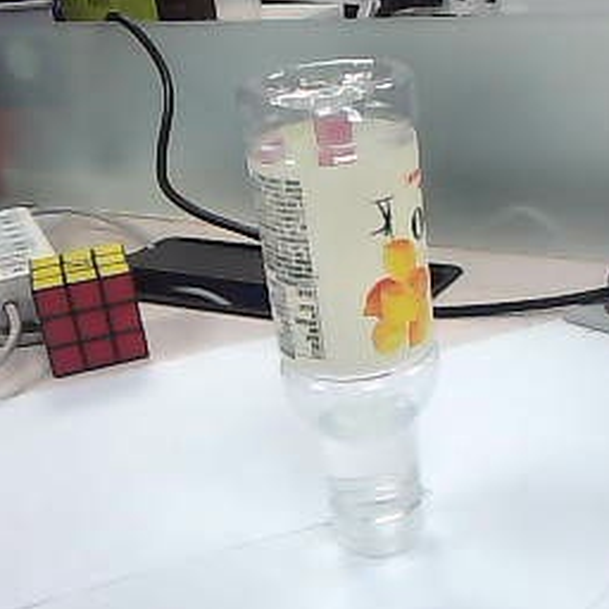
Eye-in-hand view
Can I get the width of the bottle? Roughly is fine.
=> 6 cm
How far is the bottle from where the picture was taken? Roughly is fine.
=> 39 cm
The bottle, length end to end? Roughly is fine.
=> 20 cm
